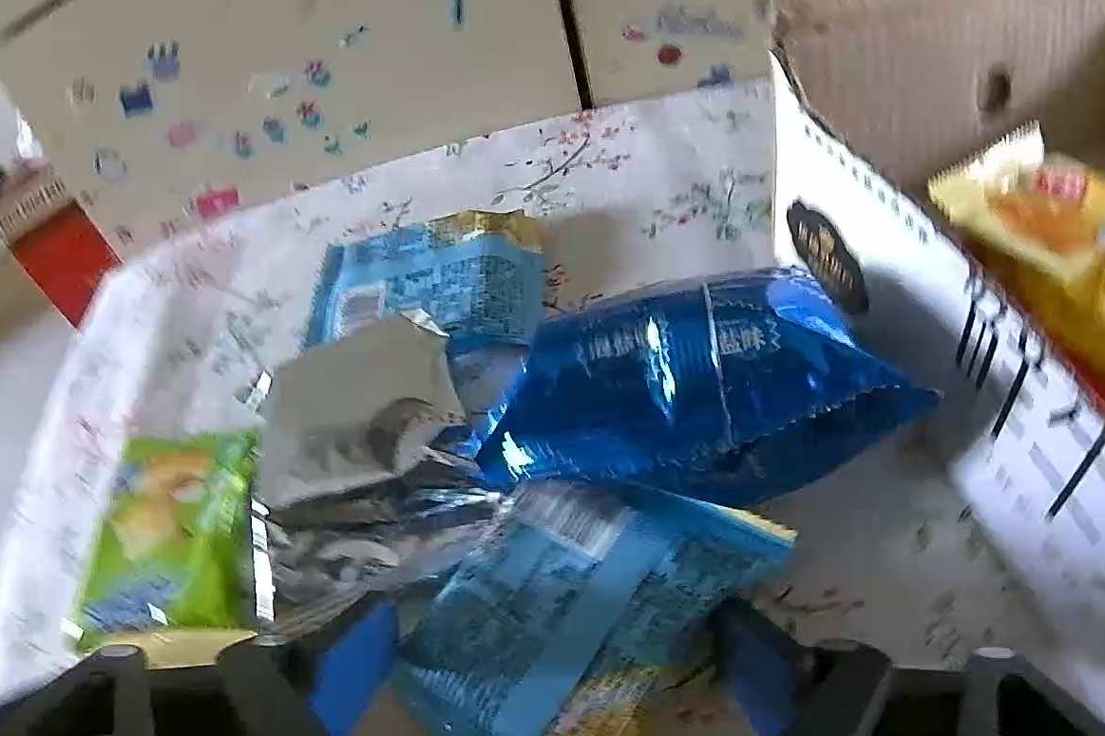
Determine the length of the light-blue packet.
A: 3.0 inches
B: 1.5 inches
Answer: A
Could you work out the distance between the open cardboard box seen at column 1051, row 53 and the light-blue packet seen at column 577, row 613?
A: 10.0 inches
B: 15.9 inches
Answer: A
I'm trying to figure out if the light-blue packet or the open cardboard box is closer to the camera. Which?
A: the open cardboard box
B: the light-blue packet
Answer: B
